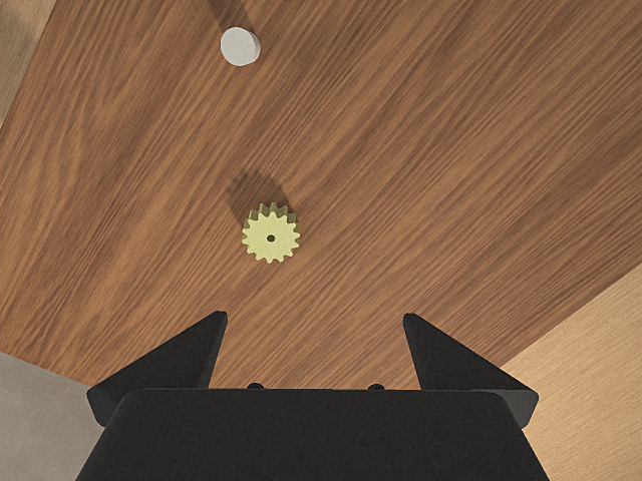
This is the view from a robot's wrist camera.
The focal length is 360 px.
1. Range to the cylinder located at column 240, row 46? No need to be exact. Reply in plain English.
It's about 23 cm away.
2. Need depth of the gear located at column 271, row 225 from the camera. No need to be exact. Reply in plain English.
About 32 cm from the camera.
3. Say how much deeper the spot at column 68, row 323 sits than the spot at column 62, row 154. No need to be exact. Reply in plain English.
8 cm farther.
